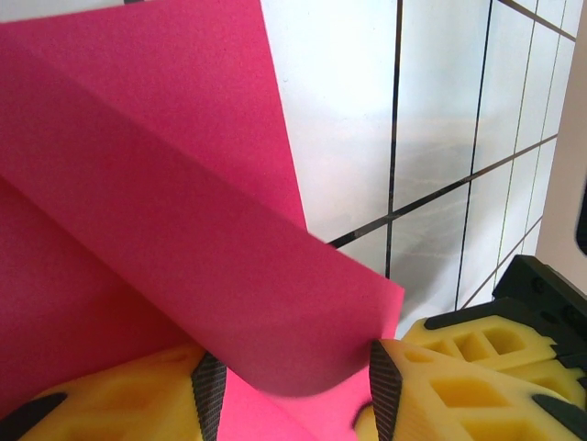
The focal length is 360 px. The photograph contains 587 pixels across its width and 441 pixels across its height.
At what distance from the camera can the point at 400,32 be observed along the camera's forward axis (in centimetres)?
13.4

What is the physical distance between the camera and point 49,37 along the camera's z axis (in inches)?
2.30

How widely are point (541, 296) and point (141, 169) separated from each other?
152 millimetres

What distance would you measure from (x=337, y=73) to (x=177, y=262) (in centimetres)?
7.8

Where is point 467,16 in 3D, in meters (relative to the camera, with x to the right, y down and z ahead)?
(0.085, -0.100, 0.175)

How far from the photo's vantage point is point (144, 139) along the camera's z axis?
0.219 feet

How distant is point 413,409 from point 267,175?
0.064 metres

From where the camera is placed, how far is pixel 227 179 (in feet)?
0.293

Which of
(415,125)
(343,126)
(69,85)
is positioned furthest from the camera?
(415,125)

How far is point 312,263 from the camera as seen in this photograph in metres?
0.081

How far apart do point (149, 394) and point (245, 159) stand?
0.056 metres

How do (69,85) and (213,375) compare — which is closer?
(69,85)

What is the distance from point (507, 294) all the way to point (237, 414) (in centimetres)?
12.5

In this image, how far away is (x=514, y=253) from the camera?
36.7 cm

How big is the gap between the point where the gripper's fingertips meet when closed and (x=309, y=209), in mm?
44

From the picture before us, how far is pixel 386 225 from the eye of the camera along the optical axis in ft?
0.511

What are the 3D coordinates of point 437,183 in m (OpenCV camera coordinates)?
(0.075, -0.020, 0.186)

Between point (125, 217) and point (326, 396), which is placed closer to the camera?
point (125, 217)

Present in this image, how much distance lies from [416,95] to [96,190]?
0.134 metres

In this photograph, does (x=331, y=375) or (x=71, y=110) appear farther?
(x=331, y=375)

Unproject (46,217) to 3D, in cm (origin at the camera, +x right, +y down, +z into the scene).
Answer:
(-4.3, -0.1, 6.4)

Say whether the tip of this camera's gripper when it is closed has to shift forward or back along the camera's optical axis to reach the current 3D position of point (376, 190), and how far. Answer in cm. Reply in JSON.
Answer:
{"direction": "forward", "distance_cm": 5.0}

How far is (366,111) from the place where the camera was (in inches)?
5.05

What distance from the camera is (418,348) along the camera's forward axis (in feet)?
0.268

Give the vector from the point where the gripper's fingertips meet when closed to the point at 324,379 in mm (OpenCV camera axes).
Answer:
(7, 6, -2)

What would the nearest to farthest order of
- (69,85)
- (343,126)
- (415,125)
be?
(69,85)
(343,126)
(415,125)

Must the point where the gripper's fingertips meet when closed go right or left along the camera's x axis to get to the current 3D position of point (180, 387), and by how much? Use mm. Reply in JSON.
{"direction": "left", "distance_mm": 22}
